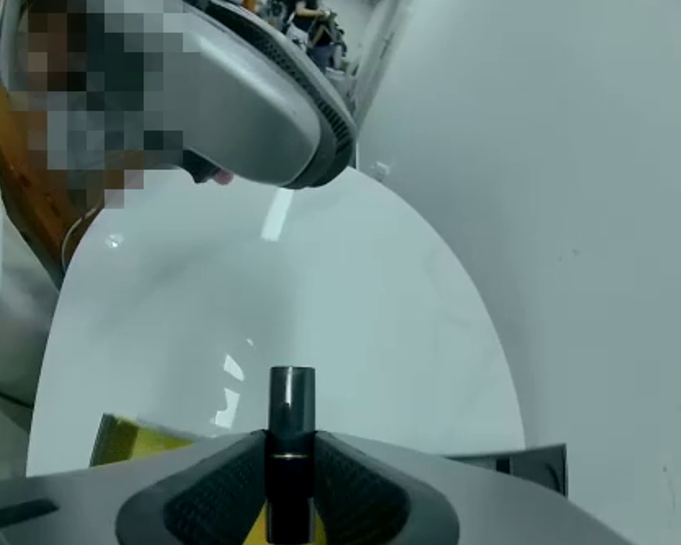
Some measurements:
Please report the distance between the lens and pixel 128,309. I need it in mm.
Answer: 183 mm
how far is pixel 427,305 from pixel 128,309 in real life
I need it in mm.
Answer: 344 mm
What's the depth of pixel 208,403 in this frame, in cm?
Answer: 16 cm
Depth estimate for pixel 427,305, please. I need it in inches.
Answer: 13 in
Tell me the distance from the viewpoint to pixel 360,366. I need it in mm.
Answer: 236 mm
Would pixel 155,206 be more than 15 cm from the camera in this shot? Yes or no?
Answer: yes
